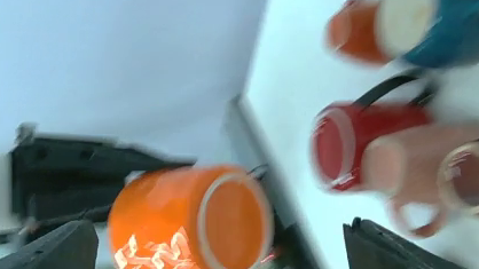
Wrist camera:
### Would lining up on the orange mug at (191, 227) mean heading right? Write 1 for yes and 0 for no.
0

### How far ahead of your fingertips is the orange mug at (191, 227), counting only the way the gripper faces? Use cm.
6.7 centimetres

